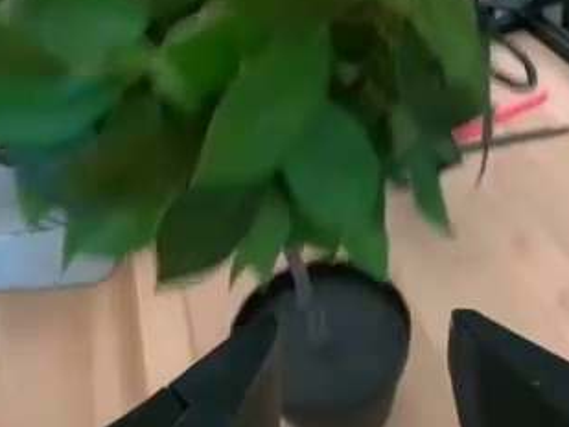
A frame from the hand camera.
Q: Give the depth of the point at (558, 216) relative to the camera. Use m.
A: 0.533 metres.
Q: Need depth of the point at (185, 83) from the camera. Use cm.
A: 11.6 centimetres.
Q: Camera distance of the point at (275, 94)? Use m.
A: 0.127 metres.
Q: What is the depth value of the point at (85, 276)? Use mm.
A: 600 millimetres.
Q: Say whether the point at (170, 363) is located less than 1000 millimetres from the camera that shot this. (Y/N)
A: Y.
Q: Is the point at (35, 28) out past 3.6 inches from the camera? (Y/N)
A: Y.
